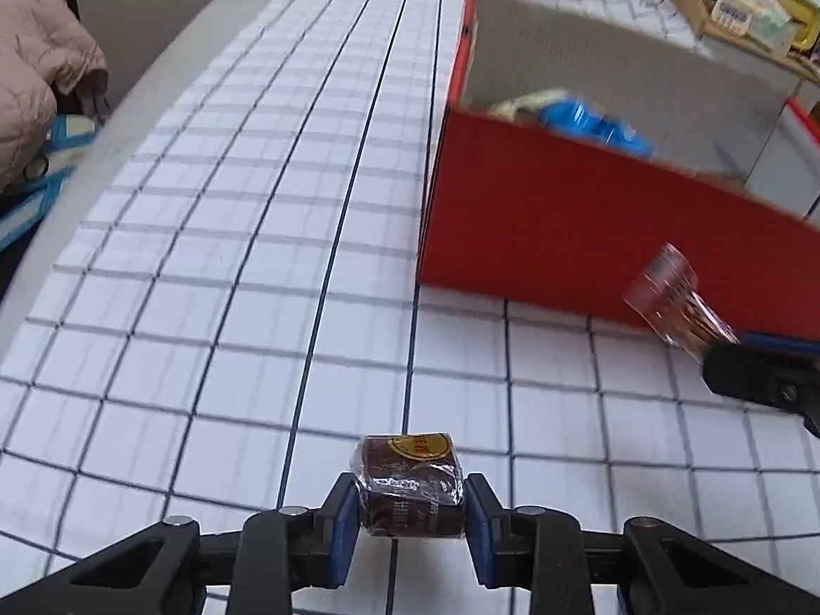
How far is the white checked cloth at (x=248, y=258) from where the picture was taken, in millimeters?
280 mm
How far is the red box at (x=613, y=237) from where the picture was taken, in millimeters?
228 mm
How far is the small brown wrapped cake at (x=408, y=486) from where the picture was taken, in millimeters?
144 mm
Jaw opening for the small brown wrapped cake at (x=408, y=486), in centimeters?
2.8 cm
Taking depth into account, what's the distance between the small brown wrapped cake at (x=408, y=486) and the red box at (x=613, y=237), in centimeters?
15.8 cm
